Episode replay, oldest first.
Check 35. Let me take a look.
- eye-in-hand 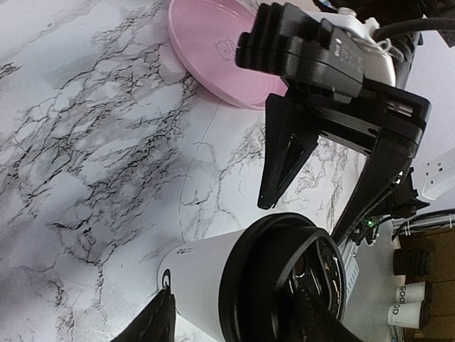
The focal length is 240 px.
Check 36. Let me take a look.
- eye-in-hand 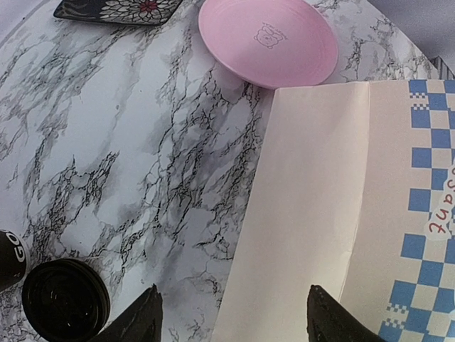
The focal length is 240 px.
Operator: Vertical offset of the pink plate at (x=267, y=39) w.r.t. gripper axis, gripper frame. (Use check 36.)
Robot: up by 13.6 centimeters
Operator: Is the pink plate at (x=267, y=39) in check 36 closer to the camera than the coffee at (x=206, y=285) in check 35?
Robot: no
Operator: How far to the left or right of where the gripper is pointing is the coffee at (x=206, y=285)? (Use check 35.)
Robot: left by 1.4 centimeters
